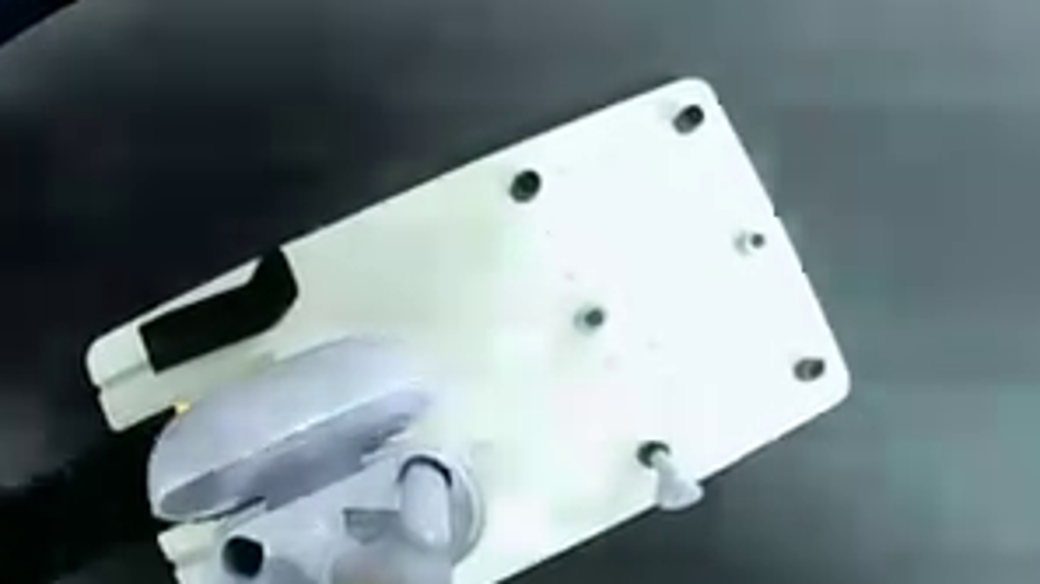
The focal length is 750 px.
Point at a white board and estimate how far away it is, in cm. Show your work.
Position in the image: (646, 229)
Endpoints: (389, 202), (552, 554)
Size in pixels = √((552 − 389)² + (554 − 202)²) = 388 px
Actual size ≈ 15.8 cm
Depth = focal length × actual size ÷ size in pixels = 750 × 15.8 ÷ 388 = 30.5 cm
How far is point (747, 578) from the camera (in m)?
0.31
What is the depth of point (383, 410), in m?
0.11
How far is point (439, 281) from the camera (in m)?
0.30
